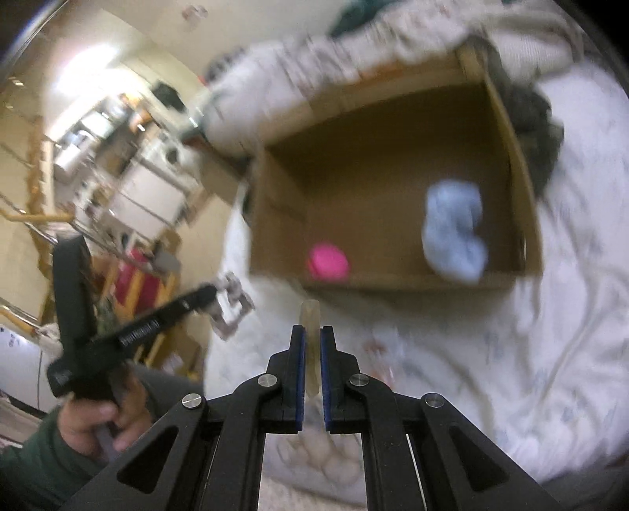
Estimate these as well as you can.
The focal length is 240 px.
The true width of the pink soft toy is 2.1 inches.
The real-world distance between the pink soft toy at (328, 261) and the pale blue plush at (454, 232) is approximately 6.1 inches.
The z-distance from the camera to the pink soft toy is 11.5 inches.
